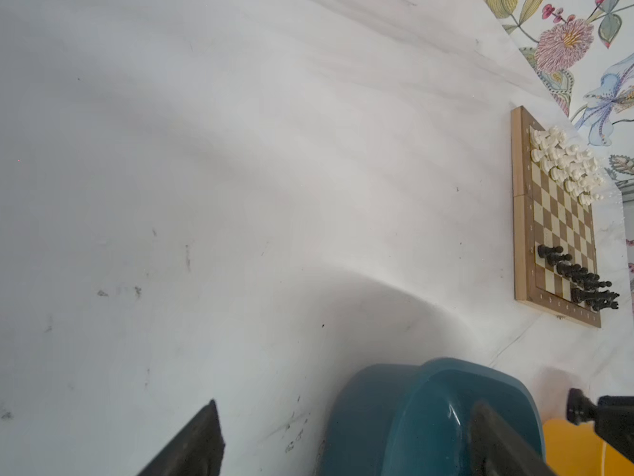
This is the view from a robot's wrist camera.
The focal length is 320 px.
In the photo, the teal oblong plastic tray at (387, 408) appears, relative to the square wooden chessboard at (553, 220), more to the left.
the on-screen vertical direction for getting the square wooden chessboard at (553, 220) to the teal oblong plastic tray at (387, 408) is down
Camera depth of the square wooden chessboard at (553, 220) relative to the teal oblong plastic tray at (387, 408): farther.
